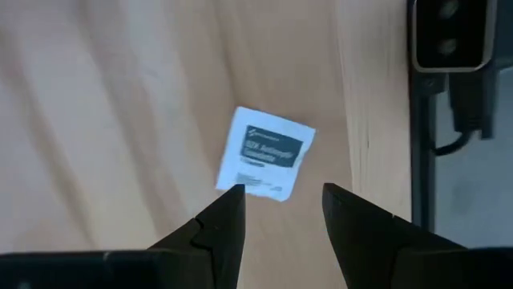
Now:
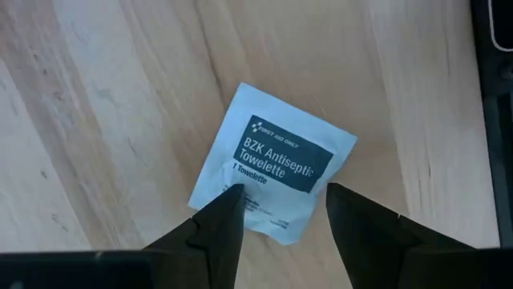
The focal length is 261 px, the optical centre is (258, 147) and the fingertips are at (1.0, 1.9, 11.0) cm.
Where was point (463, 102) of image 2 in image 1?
[396, 98]
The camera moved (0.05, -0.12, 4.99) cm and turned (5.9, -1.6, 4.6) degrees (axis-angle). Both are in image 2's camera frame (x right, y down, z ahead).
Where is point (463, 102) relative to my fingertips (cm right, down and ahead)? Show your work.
Same point in image 1: (396, 98)
Lens distortion: small
With the camera's turn undone = (396, 98) rotated by (-5.9, 1.6, -4.6) degrees = (400, 114)
Disparity in x = 400 - 463 = -63 px
Pixels from centre = 400 - 258 = 142 px
Depth = (focal length * move right - pixels from centre * move ahead) / disparity = (261 * 0.05 - 142 * 4.99) / (-63) = (13.05 - 708.58) / (-63) = -695.53 / (-63) = 11.0 cm
Right of the camera: about 8.8 cm
Down from the camera: about -1.9 cm
Offset = (right, down, depth) - fingertips = (8.8, -1.9, 11.0) - (1.0, 1.9, 11.0) = (7.8, -3.8, 0.0) cm
Between the fingers? no
